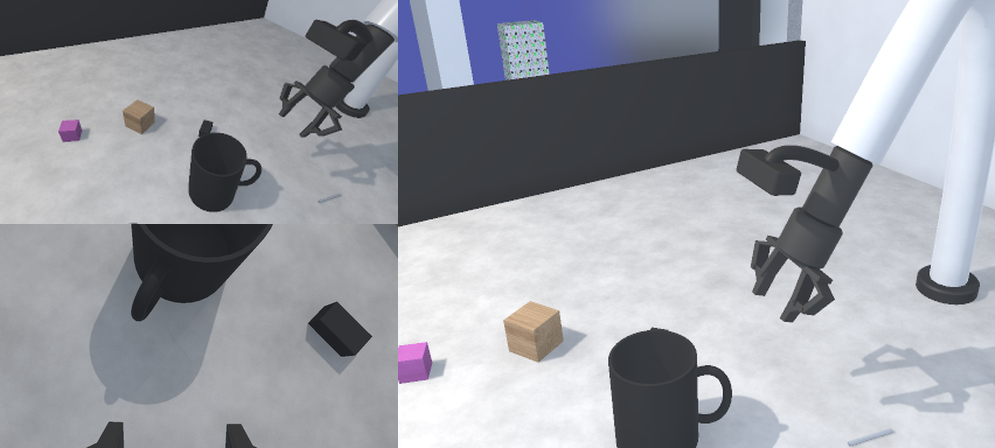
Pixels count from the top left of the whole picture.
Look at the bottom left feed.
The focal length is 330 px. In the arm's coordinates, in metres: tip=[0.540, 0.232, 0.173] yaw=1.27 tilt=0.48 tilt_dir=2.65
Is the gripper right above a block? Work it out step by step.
Block: pixel (340, 330)
Spot straight below the gripper: (159, 407)
Gap right in the image ~ 0.153 m
Gap up in the image ~ 0.066 m
Image right, in the arm's axes = (cos(yaw), sin(yaw)) = (cos(1.27), sin(1.27)) = (0.296, 0.955)
Image up, in the arm's axes = (-sin(yaw), cos(yaw)) = (-0.955, 0.296)
Move = gap right * image right + gap up * image up = 0.153 * (0.296, 0.955) + 0.066 * (-0.955, 0.296) = (-0.018, 0.166) m
Goal = tip + move = (0.540, 0.232) + (-0.018, 0.166) = (0.522, 0.398) m
Distance to move = sqrt((-0.018)**2 + 0.166**2) = 0.167 m
Lined up (within 0.02 m)? 0.167 >= 0.02, so no
